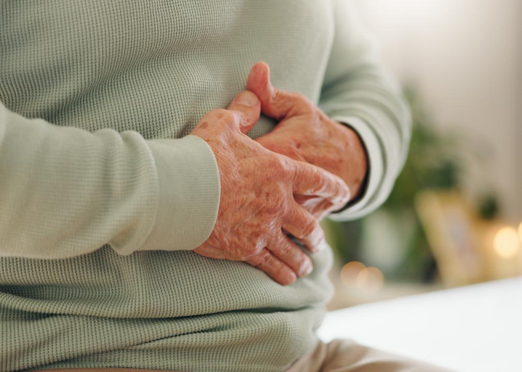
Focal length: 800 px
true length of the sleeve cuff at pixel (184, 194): 9.0 cm
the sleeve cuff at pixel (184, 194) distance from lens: 62.0 cm
